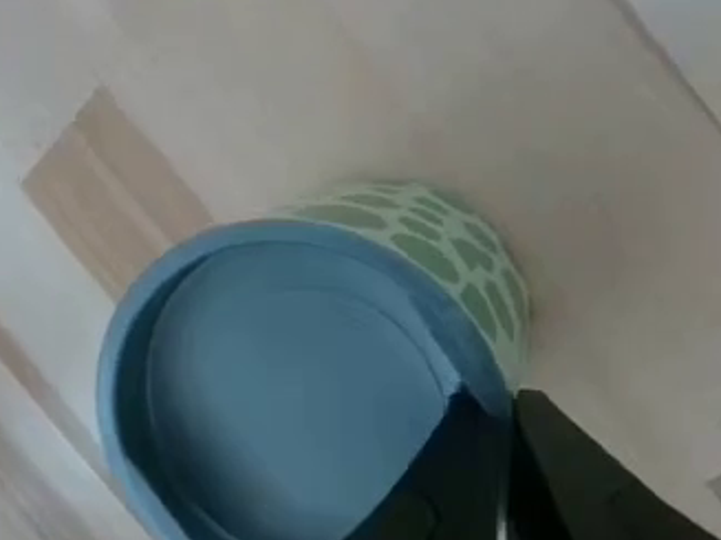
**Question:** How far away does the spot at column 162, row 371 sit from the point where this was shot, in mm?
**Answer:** 119 mm

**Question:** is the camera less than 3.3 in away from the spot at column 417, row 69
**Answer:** nope

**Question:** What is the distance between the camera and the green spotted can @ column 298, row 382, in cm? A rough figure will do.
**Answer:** 11 cm

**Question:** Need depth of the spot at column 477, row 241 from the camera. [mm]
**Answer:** 134 mm

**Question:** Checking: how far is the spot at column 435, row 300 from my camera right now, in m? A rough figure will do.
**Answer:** 0.10 m

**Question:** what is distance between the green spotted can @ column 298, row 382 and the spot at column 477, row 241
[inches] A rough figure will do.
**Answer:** 2 in

